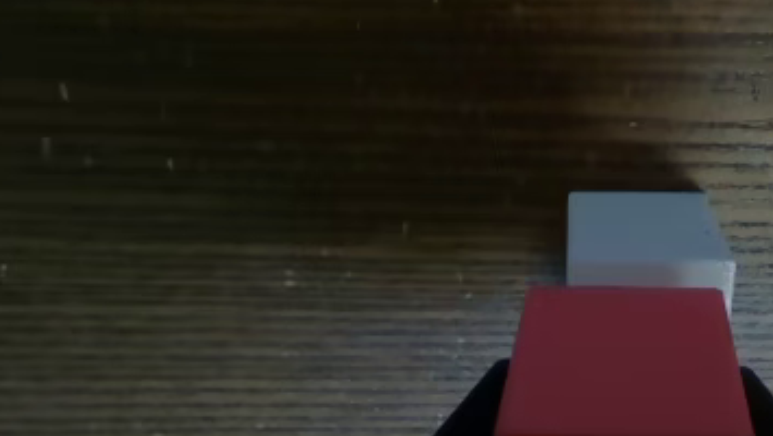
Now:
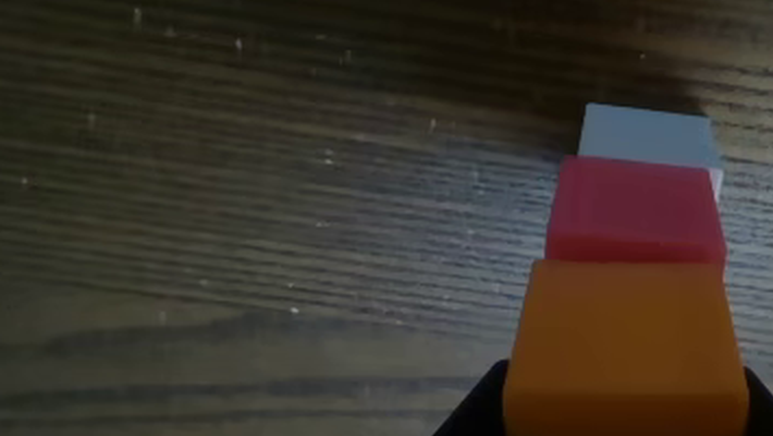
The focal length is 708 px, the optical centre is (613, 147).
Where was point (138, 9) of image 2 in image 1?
[46, 139]
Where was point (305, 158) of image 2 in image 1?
[262, 282]
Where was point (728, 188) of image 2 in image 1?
[744, 256]
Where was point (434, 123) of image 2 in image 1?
[406, 225]
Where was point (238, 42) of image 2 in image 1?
[169, 162]
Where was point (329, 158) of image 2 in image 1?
[290, 278]
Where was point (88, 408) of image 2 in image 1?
out of view
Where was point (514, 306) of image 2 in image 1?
hidden
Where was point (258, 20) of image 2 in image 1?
[189, 135]
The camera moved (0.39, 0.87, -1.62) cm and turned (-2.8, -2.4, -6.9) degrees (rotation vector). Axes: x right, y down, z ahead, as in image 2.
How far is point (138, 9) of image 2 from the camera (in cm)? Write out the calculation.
Match in image 1: (46, 139)
Lens distortion: small
Corrected for the turn = (46, 139) rotated by (2.8, 2.4, 6.9) degrees = (98, 41)
Disparity in x = 98 − 138 = -40 px
Pixels from centre = 98 − 613 = -515 px
Depth = (focal length × move right − pixels from centre × move ahead) / disparity = (708 × 0.39 − (-515) × (-1.62)) / (-40) = (276.12 − 834.3) / (-40) = -558.18 / (-40) = 14.0 cm
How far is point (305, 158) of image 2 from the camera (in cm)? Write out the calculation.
Match in image 1: (262, 282)
Lens distortion: small
Corrected for the turn = (262, 282) rotated by (2.8, 2.4, 6.9) degrees = (289, 204)
Disparity in y = 204 − 158 = 46 px
Pixels from centre = 204 − 147 = 57 px
Depth = (focal length × move down − pixels from centre × move ahead) / disparity = (708 × 0.87 − 57 × (-1.62)) / 46 = (615.96 − (-92.34)) / 46 = 708.3 / 46 = 15.4 cm
